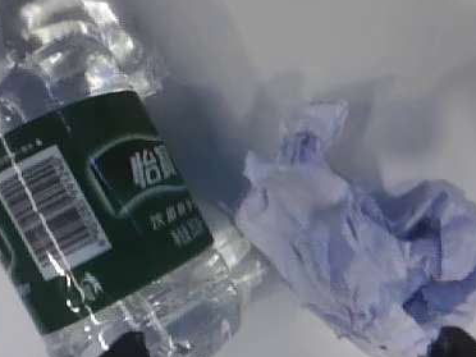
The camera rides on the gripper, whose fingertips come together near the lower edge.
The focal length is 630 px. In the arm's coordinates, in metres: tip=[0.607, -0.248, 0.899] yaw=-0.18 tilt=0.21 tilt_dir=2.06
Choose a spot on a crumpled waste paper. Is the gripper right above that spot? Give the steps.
Crumpled waste paper: pixel (372, 253)
Spot straight below the gripper: (303, 273)
Error right in the picture ~ 0.018 m
Error up in the picture ~ 0.004 m
Picture right, in the arm's axes = (cos(yaw), sin(yaw)) = (cos(-0.18), sin(-0.18)) = (0.984, -0.179)
Picture up, in the arm's axes = (-sin(yaw), cos(yaw)) = (0.179, 0.984)
Move = error right * picture right + error up * picture up = 0.018 * (0.984, -0.179) + 0.004 * (0.179, 0.984) = (0.018, 0.001) m
New position = tip + move = (0.607, -0.248) + (0.018, 0.001) = (0.625, -0.247) m
Length of the move = sqrt(0.018**2 + 0.001**2) = 0.018 m
Lined up (within 0.02 m)? 0.018 < 0.02, so yes
